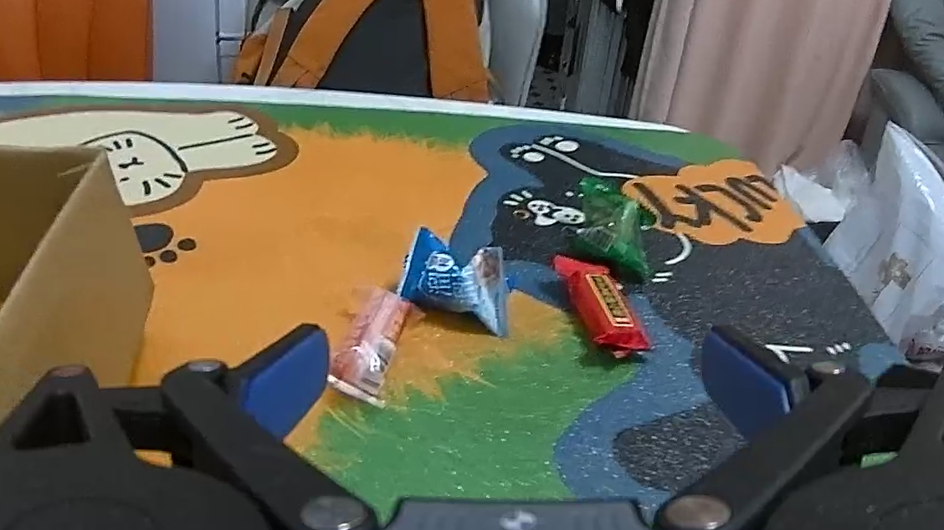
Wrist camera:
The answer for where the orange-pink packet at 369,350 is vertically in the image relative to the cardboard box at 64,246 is down.
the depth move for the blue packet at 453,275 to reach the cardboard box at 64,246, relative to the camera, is closer
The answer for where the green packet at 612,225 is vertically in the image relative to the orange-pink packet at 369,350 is up.
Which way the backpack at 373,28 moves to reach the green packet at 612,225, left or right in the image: right.
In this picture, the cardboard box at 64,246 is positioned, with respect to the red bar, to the left.
